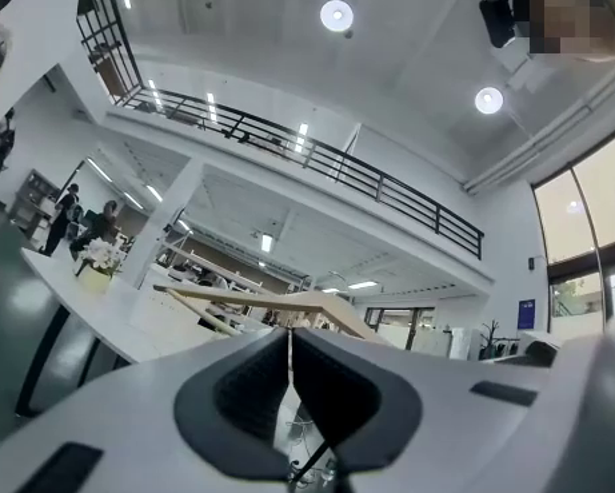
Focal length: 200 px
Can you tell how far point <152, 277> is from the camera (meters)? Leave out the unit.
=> 0.57
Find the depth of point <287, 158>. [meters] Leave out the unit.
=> 3.07
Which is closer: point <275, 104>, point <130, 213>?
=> point <275, 104>
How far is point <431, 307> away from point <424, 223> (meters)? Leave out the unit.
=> 2.53
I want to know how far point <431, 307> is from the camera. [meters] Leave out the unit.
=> 4.67
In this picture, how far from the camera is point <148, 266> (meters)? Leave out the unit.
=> 2.07
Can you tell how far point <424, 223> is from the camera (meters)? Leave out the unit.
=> 3.39
